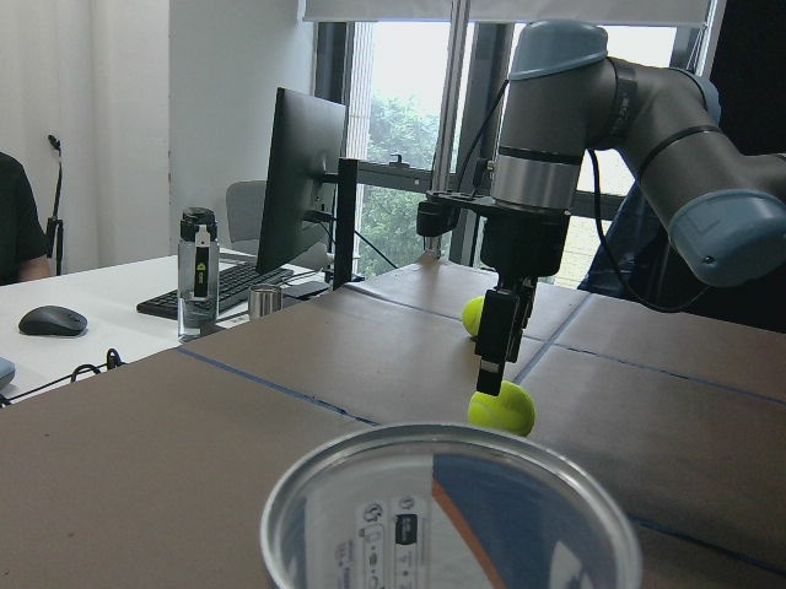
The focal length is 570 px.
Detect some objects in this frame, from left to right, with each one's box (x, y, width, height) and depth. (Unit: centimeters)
1. black computer mouse: [18, 306, 69, 30], 97.9 cm
2. black keyboard: [136, 264, 158, 55], 133.1 cm
3. clear water bottle: [178, 207, 41, 135], 95.9 cm
4. metal cup: [248, 283, 34, 37], 96.1 cm
5. black computer monitor: [257, 88, 89, 186], 108.0 cm
6. yellow tennis ball: [468, 380, 67, 56], 56.1 cm

